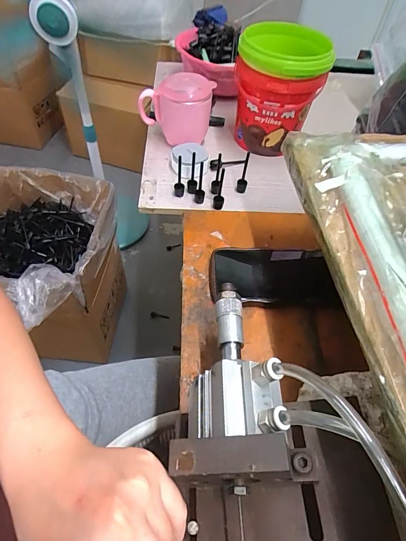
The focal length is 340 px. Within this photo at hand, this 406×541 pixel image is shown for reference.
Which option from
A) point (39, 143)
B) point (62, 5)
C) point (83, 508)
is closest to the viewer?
point (83, 508)

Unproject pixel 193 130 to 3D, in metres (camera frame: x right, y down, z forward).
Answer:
(-0.015, -0.222, 0.542)

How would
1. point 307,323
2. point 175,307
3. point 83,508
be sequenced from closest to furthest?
point 83,508, point 307,323, point 175,307

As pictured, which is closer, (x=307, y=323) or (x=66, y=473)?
(x=66, y=473)

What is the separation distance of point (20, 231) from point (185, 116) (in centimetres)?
59.5

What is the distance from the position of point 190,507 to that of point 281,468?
4.07 inches

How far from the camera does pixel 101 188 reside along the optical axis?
0.908m

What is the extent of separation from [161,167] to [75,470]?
445 mm

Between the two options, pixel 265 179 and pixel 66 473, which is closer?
pixel 66 473

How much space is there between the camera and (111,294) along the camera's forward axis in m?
1.002

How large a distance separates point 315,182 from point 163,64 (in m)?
0.612

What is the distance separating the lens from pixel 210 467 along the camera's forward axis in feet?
0.647

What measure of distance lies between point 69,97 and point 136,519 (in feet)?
5.487

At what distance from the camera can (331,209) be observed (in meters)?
0.286

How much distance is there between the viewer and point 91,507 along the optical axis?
0.560ft

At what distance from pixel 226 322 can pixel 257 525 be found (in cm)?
14.2

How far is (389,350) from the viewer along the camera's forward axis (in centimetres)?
20.4

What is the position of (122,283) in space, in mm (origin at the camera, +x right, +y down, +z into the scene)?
(-264, 42, 1119)

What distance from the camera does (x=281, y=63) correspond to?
44.8 centimetres

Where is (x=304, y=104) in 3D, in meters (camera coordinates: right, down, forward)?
(0.149, -0.242, 0.497)

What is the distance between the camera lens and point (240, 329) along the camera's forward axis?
0.941 feet

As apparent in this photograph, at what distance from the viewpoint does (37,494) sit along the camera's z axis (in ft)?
0.620

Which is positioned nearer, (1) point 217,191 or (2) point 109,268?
(1) point 217,191
